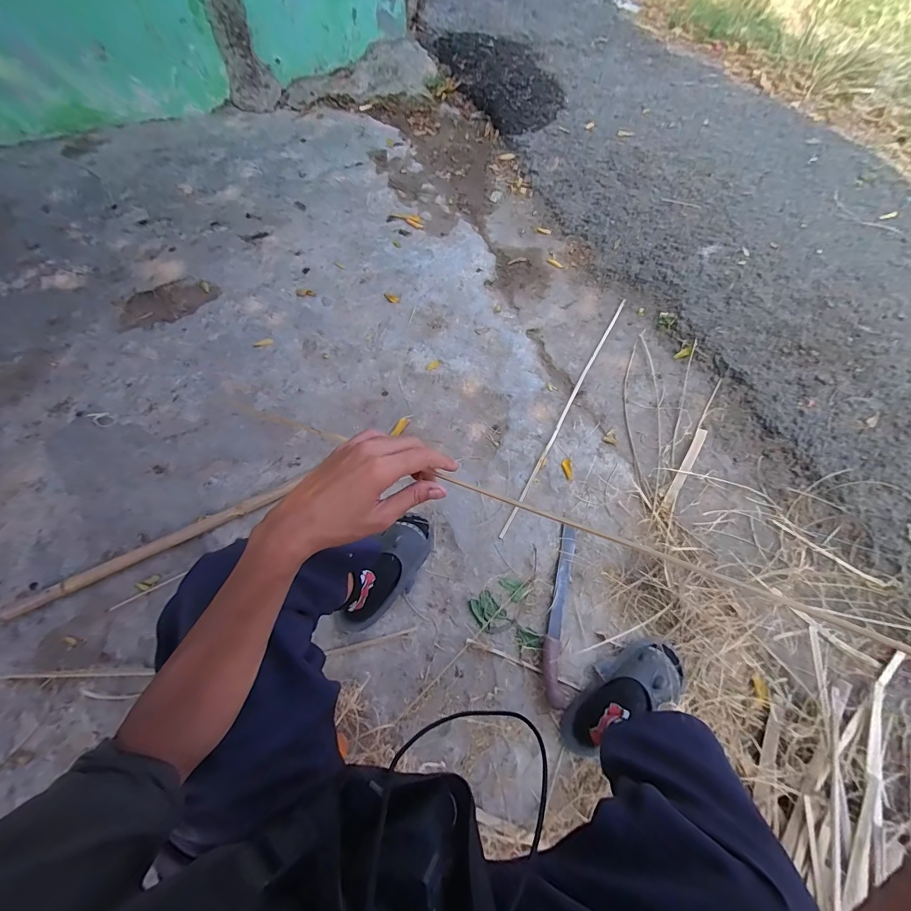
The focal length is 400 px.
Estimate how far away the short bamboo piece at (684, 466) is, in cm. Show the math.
Endpoints: (703, 429), (665, 510)
Real size ~ 23.2 cm
Size in pixels = sqrt((703 - 665)**2 + (510 - 429)**2) = 89 px
Depth = focal length * real size / size in pixels = 400 * 23.2 / 89 = 104.3 cm
